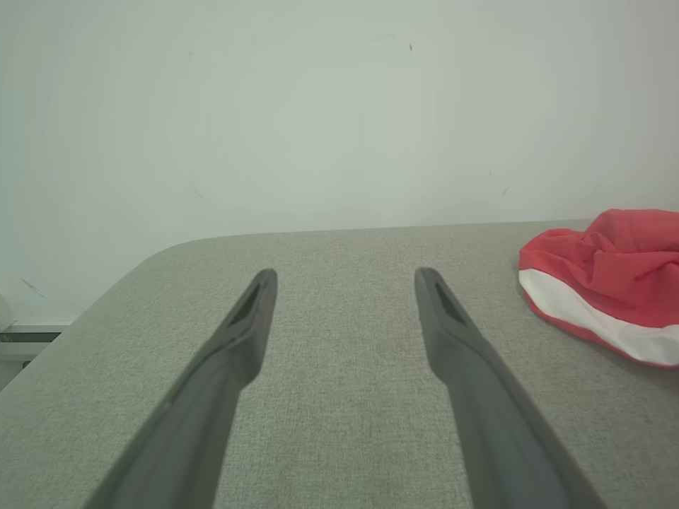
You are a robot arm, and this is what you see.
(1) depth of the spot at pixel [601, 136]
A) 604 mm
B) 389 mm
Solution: A
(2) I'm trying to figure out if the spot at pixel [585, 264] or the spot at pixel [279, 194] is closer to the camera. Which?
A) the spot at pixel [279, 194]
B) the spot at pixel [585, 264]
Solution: B
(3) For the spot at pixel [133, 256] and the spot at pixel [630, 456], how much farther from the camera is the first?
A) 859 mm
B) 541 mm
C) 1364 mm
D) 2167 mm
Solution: B
